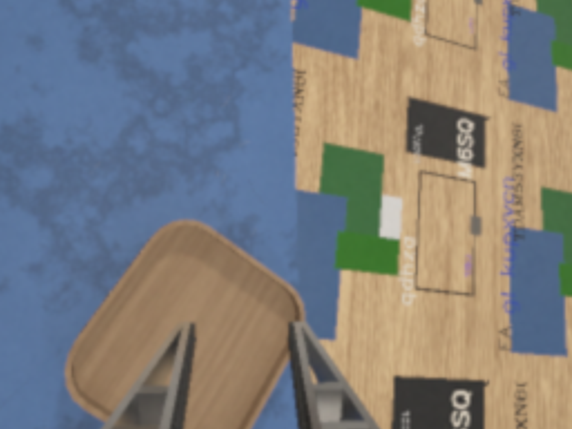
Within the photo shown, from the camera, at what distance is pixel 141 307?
28.6cm

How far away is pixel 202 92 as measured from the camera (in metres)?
0.30

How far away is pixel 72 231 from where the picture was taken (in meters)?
0.27

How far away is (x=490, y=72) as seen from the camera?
40.0 cm

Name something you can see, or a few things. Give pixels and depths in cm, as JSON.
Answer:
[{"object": "tray", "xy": [229, 336], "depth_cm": 30.6}]
